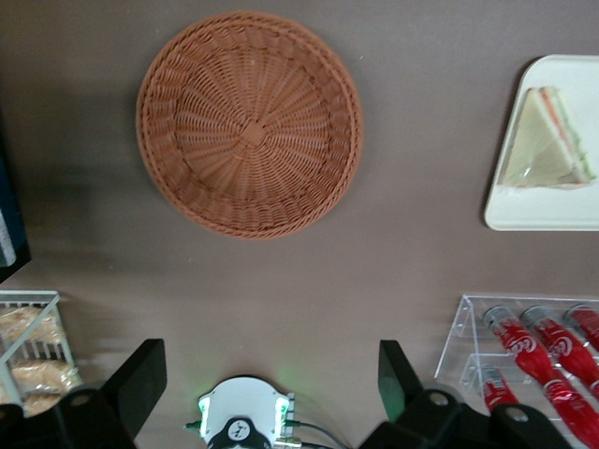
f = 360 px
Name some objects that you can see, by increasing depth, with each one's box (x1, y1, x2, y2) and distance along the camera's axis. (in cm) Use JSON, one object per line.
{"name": "brown wicker basket", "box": [137, 12, 363, 239], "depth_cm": 50.7}
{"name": "white rectangular tray", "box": [485, 55, 599, 230], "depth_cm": 50.9}
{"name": "packaged sandwich", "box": [501, 87, 595, 188], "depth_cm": 54.6}
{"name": "red cola bottle", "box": [483, 306, 599, 449], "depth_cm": 59.8}
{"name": "red cola bottle", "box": [520, 306, 599, 398], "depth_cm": 60.6}
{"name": "packaged sandwich", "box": [0, 306, 66, 344], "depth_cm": 61.0}
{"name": "red cola bottle", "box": [480, 364, 519, 412], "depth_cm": 62.1}
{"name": "white plastic basket", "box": [0, 290, 75, 405], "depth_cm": 66.2}
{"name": "packaged sandwich", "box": [11, 359, 81, 394], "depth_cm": 66.6}
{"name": "clear plastic bin", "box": [435, 296, 599, 448], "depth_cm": 73.3}

